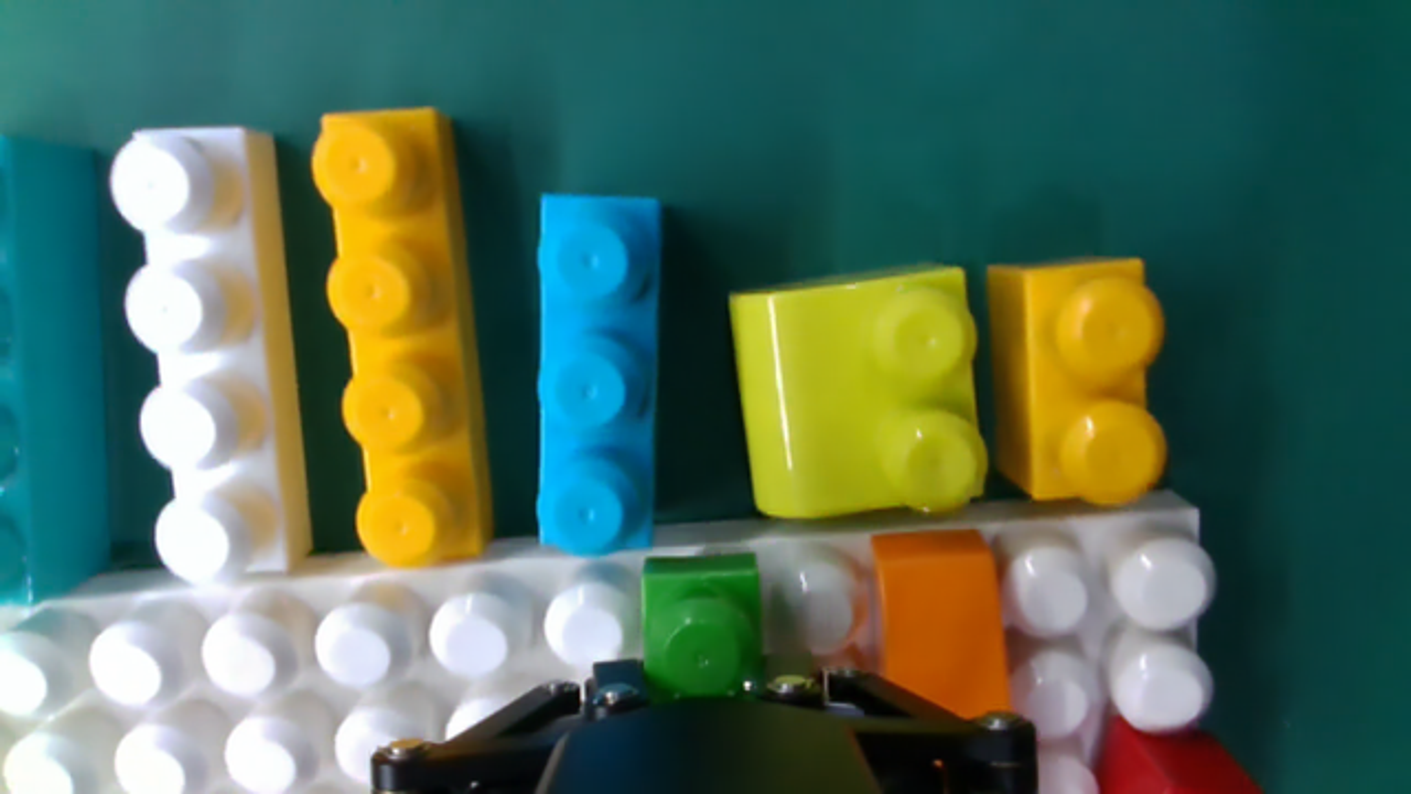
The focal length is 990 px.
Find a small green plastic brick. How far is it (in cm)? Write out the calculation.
Pixel: (702, 647)
Opposite edges: (645, 628), (762, 623)
Size in pixels = sqrt((762 - 645)^2 + (628 - 623)^2) = 117 px
Physical size: about 2.7 cm
Depth = focal length * physical size / size in pixels = 990 * 2.7 / 117 = 22.8 cm
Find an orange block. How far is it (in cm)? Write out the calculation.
Pixel: (938, 583)
Opposite edges: (880, 629), (1001, 621)
Size in pixels = sqrt((1001 - 880)^2 + (629 - 621)^2) = 121 px
Physical size: about 3.3 cm
Depth = focal length * physical size / size in pixels = 990 * 3.3 / 121 = 27.0 cm
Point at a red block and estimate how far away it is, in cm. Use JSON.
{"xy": [1158, 753], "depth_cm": 28.8}
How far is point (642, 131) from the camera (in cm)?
29.5
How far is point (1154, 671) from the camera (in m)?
0.285
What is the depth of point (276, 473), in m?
0.293
